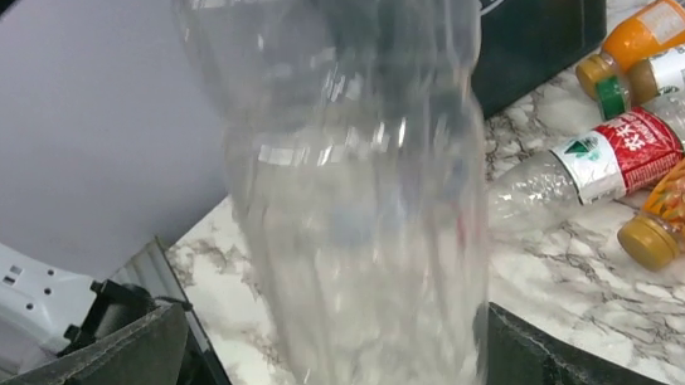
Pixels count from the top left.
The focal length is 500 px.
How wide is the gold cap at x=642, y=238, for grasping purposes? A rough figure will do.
4 cm

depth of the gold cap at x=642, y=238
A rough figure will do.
35 cm

